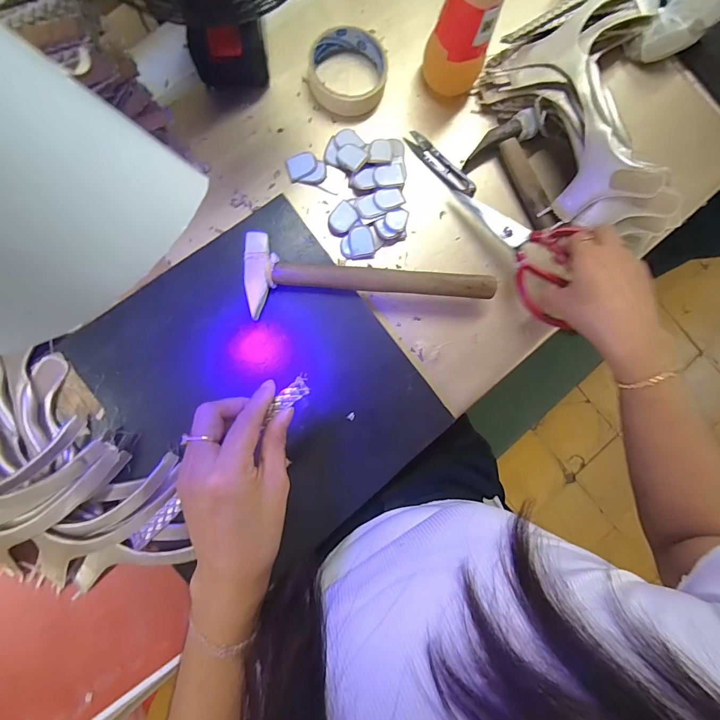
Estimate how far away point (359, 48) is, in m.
0.413
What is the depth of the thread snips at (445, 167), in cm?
43.7
